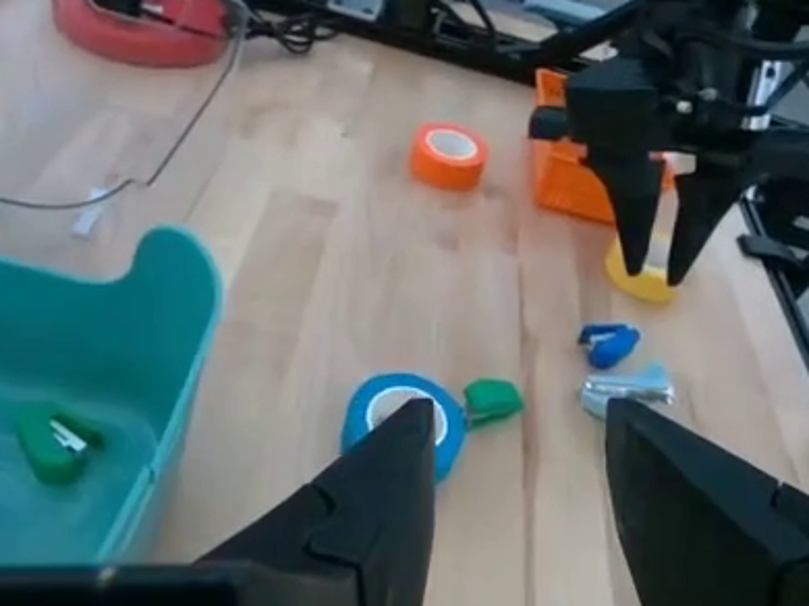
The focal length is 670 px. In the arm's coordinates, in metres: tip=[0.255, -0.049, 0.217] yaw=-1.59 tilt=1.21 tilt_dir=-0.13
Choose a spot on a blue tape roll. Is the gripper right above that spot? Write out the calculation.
Blue tape roll: at (382, 393)
Where the gripper would land: below the image
Error right in the image ≈ 0.005 m
Error up in the image ≈ 0.162 m
Image right, in the arm's axes = (cos(yaw), sin(yaw)) = (cos(-1.59), sin(-1.59)) = (-0.019, -1.000)
Image up, in the arm's axes = (-sin(yaw), cos(yaw)) = (1.000, -0.019)
Move = error right × image right + error up × image up = 0.005 × (-0.019, -1.000) + 0.162 × (1.000, -0.019) = (0.162, -0.008) m
Target = tip + move = (0.255, -0.049) + (0.162, -0.008) = (0.417, -0.057) m
Length of the move = √(0.162² + (-0.008)²) = 0.162 m
Lined up (within 0.02 m)? 0.162 ≥ 0.02, so no
